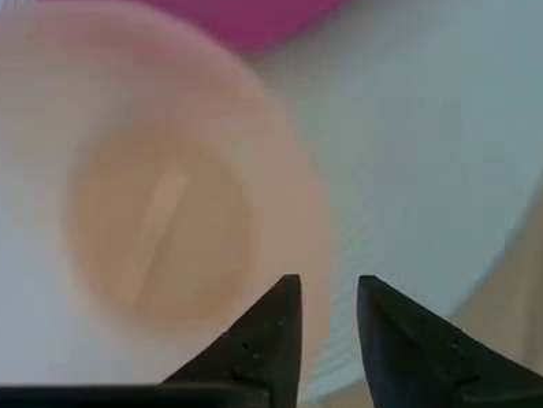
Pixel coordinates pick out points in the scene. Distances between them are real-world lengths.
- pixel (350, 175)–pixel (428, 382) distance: 14 cm
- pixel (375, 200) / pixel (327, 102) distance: 5 cm
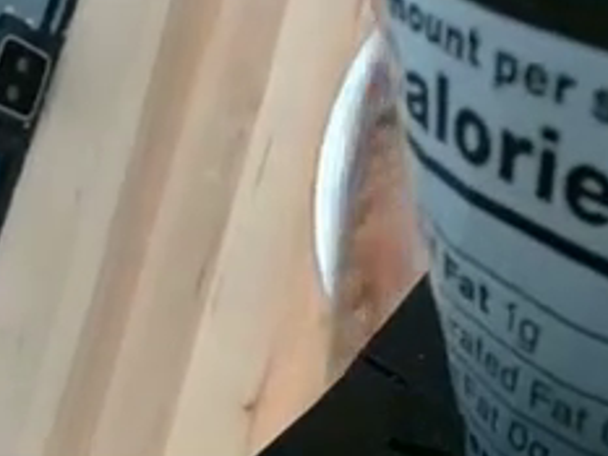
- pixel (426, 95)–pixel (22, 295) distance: 52 cm
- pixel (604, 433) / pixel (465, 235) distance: 2 cm
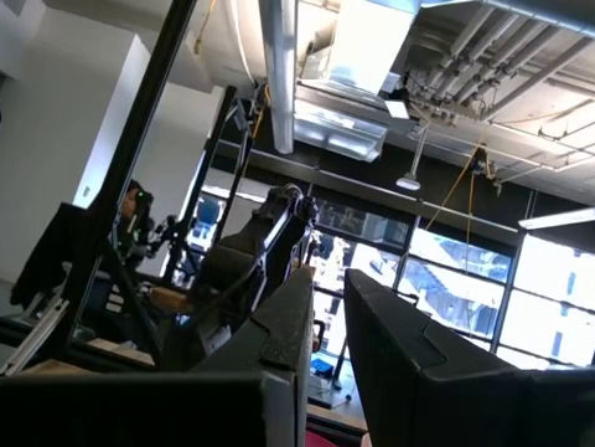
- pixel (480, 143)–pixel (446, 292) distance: 158 cm
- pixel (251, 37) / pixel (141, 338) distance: 318 cm
